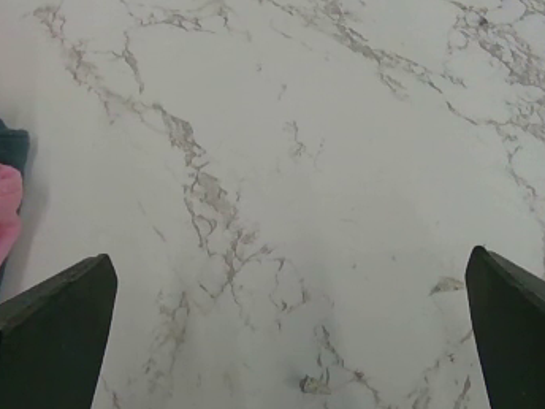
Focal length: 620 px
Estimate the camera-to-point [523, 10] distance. 30 cm
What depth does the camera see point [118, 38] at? 29 cm
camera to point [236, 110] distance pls 27 cm
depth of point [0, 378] 9 cm
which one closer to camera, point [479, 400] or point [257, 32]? point [479, 400]
